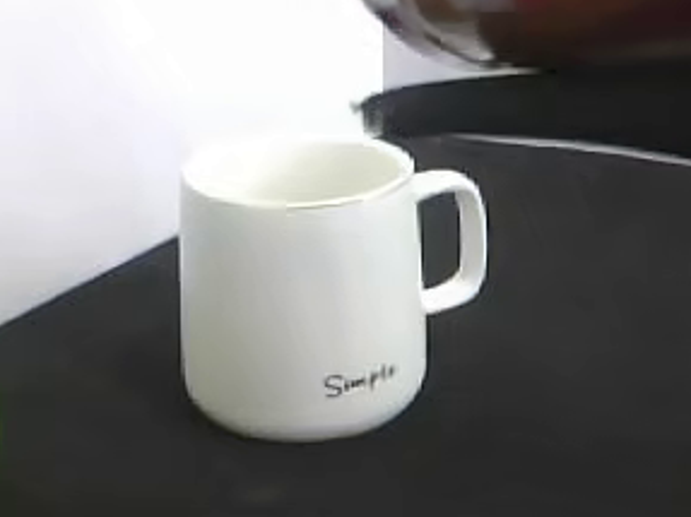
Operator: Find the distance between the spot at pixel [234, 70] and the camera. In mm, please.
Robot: 604 millimeters.
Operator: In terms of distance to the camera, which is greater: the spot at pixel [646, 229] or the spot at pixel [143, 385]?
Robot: The spot at pixel [646, 229].
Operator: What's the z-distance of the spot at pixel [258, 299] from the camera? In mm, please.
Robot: 384 millimeters.
